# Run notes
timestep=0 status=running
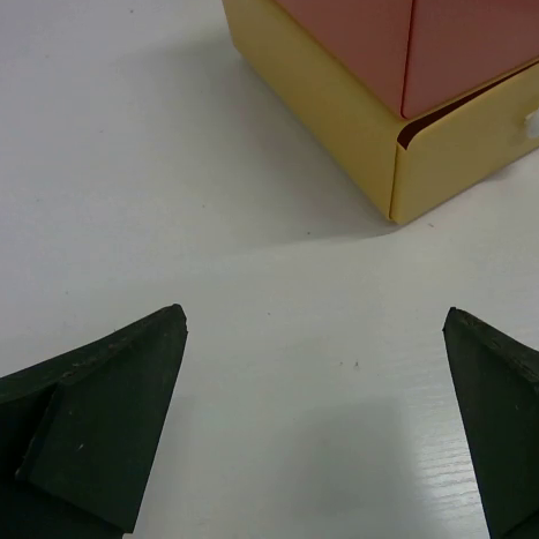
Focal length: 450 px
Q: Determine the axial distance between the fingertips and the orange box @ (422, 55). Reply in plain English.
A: Still 0.092 meters.
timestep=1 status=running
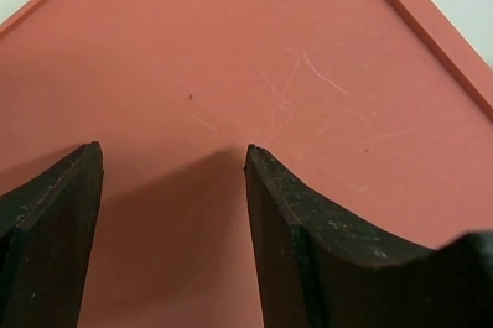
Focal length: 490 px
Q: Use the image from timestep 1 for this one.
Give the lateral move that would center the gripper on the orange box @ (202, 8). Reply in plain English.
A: It comes to 0.010 meters to the right.
